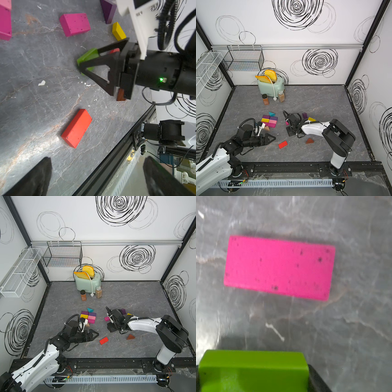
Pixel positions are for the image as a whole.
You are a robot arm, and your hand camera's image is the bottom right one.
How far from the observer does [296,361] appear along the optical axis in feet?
0.30

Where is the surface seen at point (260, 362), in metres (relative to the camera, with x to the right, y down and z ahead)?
(-0.019, 0.036, 0.085)

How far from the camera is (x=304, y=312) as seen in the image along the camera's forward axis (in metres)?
0.10

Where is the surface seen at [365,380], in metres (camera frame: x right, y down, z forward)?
(0.042, 0.050, 0.112)

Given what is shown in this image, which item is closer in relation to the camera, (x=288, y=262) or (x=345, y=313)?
(x=288, y=262)

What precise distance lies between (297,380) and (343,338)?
39 mm

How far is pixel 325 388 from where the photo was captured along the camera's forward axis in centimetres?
8.2

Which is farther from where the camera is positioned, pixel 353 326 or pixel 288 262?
pixel 353 326

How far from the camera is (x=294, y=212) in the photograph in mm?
101

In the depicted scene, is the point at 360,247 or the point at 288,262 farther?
the point at 360,247

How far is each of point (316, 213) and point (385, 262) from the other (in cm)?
5.0

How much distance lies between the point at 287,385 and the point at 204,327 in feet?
0.21

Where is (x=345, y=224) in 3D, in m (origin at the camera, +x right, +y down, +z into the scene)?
(0.031, -0.041, 0.106)

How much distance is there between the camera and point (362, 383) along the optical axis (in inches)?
4.42

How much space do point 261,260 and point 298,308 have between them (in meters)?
0.04

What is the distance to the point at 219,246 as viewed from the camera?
94mm

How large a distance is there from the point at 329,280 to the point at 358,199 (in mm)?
55

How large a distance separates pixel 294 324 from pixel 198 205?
101 mm

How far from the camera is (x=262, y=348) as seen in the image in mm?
102

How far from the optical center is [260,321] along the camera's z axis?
101mm

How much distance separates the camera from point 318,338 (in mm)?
107
